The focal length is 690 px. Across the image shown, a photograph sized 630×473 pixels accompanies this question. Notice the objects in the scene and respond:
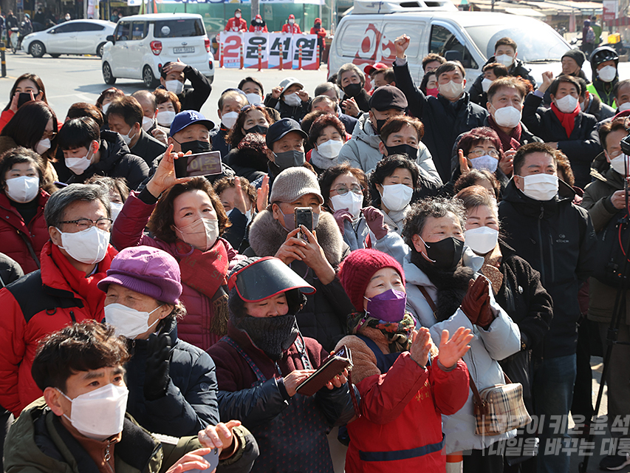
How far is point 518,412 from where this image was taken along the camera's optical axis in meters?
3.46

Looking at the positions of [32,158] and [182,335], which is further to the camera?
[32,158]

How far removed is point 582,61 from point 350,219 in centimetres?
627

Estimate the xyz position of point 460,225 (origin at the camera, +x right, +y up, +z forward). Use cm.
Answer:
(82, 6, 392)

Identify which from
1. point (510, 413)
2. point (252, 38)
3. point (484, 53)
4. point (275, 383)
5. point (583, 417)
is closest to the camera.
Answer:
point (275, 383)

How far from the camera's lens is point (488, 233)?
4153 mm

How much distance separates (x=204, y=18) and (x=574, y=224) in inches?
1285

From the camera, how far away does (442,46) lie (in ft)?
40.7

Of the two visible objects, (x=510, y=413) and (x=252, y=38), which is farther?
(x=252, y=38)

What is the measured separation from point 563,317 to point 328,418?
217 cm

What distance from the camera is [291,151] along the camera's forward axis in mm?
5674

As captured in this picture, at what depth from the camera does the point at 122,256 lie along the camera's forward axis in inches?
113

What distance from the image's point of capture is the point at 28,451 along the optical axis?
7.37 ft

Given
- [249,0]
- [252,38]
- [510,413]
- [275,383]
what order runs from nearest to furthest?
1. [275,383]
2. [510,413]
3. [252,38]
4. [249,0]

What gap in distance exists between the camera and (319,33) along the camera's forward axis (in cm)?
2789

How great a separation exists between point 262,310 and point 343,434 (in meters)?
0.77

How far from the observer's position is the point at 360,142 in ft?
20.6

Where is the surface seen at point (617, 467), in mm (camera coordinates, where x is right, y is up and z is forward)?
(2107, -1610, 4841)

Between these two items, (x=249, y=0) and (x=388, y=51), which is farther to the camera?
(x=249, y=0)

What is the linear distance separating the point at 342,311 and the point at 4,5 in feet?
149

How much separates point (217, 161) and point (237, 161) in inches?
76.9

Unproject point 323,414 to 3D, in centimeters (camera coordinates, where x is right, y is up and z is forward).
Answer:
(4, -77, 299)

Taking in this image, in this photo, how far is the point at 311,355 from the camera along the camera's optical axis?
319 centimetres
